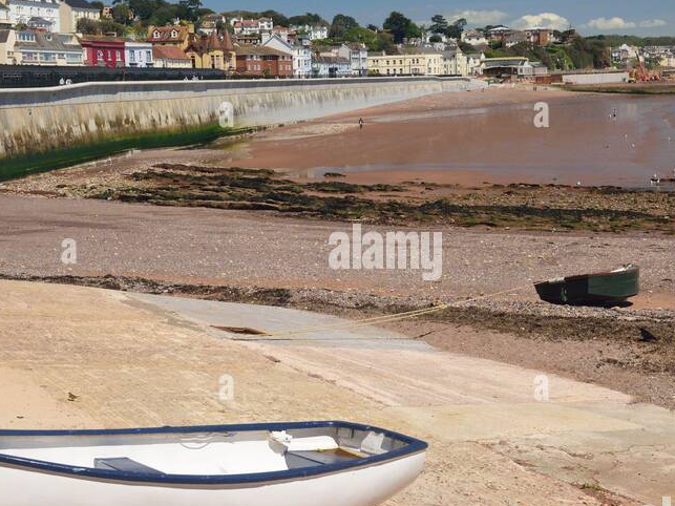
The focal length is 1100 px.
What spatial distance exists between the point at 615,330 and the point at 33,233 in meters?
15.7

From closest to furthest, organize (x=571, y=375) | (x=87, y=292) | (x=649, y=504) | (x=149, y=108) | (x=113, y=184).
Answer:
(x=649, y=504) → (x=571, y=375) → (x=87, y=292) → (x=113, y=184) → (x=149, y=108)

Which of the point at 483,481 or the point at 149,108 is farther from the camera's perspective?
the point at 149,108

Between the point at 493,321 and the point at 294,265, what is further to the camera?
the point at 294,265

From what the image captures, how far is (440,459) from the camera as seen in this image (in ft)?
38.1

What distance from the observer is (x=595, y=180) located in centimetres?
4376

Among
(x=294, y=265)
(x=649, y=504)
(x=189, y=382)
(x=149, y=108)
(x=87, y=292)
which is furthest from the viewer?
(x=149, y=108)

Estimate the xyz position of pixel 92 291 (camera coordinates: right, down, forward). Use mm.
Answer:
(-4444, 704, 20140)

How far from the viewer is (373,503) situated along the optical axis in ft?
28.3

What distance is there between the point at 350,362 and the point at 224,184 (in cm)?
2587

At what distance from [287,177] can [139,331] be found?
28865 mm

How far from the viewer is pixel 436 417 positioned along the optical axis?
13406 millimetres

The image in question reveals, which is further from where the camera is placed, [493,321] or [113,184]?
[113,184]

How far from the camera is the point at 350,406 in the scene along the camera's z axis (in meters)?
13.5

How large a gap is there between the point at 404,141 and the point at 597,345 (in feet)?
155

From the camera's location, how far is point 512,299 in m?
21.8

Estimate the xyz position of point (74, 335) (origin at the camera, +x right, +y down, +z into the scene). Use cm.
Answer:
(-380, 120, 1596)

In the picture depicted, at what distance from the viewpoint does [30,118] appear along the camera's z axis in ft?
155

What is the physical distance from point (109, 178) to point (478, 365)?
28.3 meters

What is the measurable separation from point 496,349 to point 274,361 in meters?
4.36

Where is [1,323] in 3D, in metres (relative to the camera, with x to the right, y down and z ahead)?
(-4.82, 1.02, 15.94)

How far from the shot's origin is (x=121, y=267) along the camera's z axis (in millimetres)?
24256

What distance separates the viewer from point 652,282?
23191 millimetres
